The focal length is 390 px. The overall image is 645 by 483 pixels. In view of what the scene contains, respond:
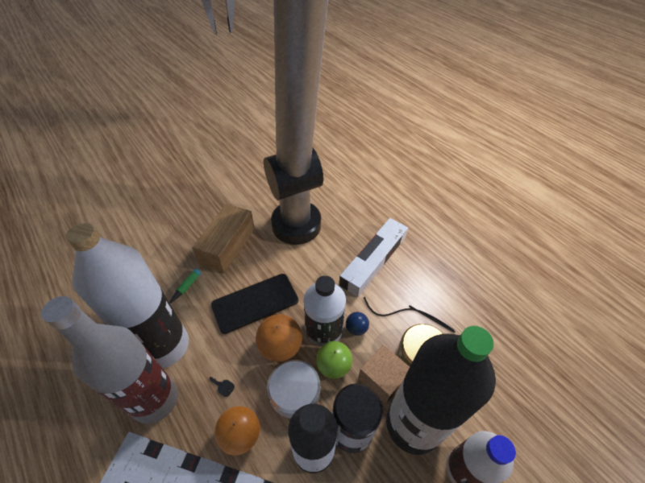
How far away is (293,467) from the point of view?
0.571 meters

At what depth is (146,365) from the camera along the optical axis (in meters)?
0.516

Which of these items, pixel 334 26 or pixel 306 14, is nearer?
pixel 306 14

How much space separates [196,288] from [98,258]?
31.0 cm

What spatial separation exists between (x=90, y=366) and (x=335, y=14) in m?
1.611

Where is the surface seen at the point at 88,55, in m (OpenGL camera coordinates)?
(-0.825, 0.657, -1.358)

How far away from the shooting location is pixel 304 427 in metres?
0.439

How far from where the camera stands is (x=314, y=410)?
0.451 meters

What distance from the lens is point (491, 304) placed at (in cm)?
74.6

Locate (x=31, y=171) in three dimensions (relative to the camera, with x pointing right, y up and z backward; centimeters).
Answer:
(-73.3, 17.6, -97.2)

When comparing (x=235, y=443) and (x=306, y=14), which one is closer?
(x=306, y=14)

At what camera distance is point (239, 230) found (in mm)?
788

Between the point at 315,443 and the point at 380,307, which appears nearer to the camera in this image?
the point at 315,443

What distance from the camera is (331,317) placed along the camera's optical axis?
60.7 cm

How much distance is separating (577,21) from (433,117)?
0.999 meters

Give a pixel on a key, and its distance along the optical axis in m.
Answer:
[223, 386], 0.640 m

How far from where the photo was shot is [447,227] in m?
0.869

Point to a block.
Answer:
[224, 237]

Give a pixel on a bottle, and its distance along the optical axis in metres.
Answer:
(442, 390), 0.400 metres

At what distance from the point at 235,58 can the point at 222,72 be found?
0.343 ft
